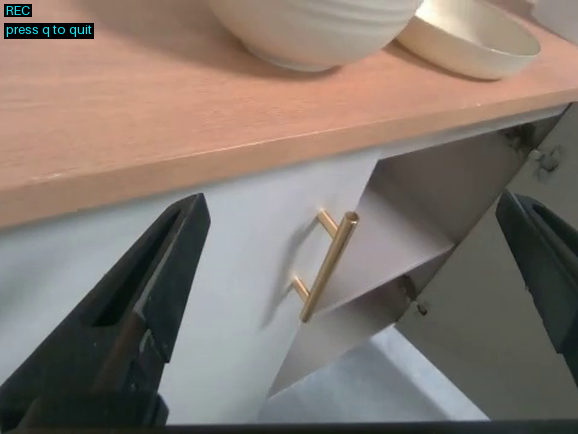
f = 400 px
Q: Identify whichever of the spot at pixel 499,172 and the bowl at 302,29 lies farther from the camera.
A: the spot at pixel 499,172
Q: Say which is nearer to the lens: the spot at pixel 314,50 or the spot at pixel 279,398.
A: the spot at pixel 314,50
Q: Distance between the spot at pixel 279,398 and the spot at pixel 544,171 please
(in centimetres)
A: about 66.7 cm
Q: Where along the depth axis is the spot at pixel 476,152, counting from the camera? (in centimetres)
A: about 61.5 cm
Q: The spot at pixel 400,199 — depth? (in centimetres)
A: about 75.6 cm
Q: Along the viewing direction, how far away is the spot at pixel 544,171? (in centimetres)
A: about 52.3 cm
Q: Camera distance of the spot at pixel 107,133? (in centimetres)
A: about 14.1 cm
